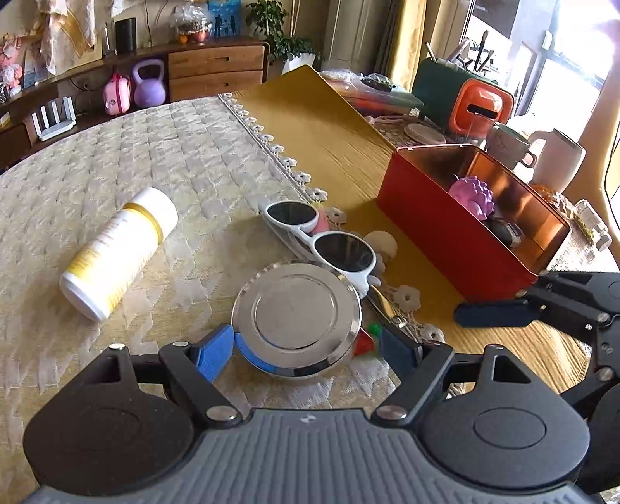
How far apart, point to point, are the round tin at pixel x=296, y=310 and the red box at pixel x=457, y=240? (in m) Approximately 0.150m
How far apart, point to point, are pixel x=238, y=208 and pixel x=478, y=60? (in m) Approximately 1.987m
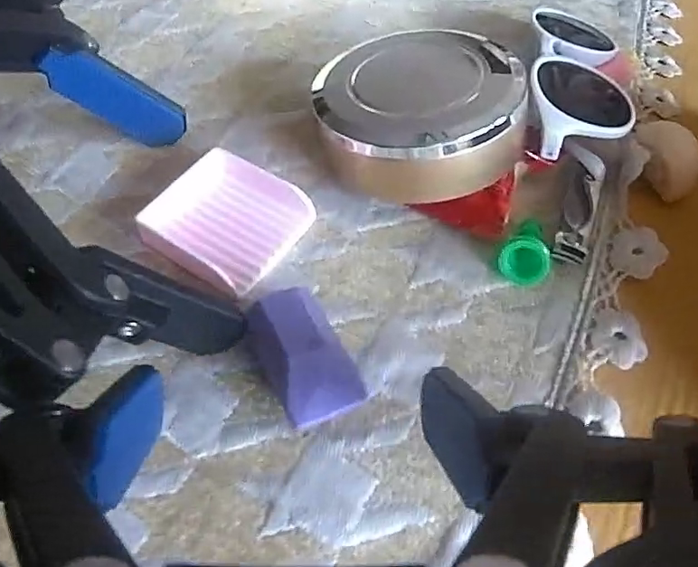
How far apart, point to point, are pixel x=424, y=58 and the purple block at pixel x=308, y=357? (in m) Approximately 0.118m
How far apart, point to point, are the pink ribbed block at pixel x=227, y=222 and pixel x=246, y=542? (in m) Approximately 0.098m
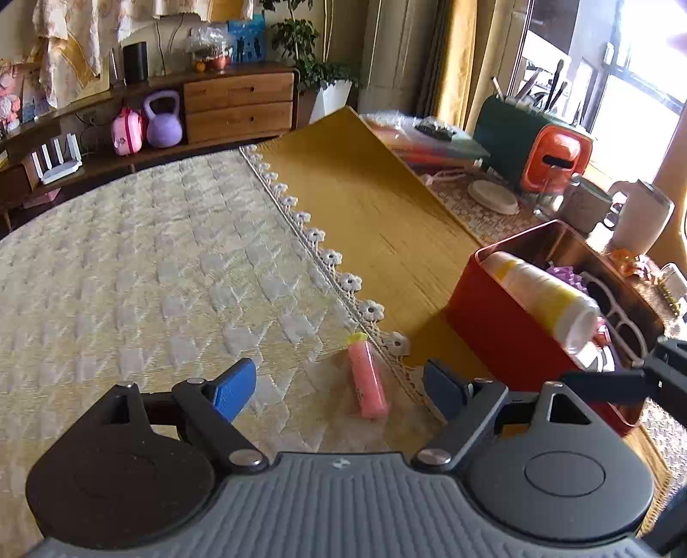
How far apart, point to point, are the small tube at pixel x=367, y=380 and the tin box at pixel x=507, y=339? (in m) Approximately 0.103m
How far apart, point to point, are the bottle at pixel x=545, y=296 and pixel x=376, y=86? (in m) Approximately 1.592m
